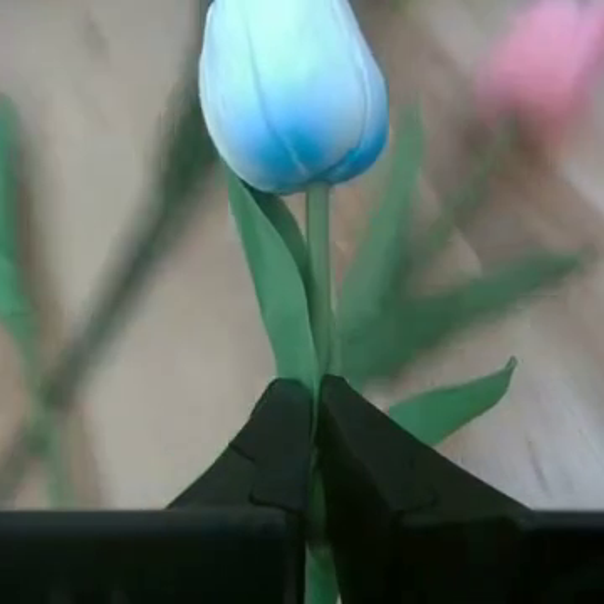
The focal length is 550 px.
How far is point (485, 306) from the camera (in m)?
0.156
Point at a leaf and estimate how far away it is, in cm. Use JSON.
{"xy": [440, 410], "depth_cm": 14.6}
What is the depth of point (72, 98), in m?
0.233
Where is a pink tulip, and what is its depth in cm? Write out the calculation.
Pixel: (547, 61)
Edges: (506, 39), (595, 82)
Span in the image = sqrt((595 - 506)^2 + (82 - 39)^2) = 99 px
True span ≈ 2.9 cm
Distance from the camera = focal length * true span / span in the image = 550 * 2.9 / 99 = 16.1 cm
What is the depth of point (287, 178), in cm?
11.0
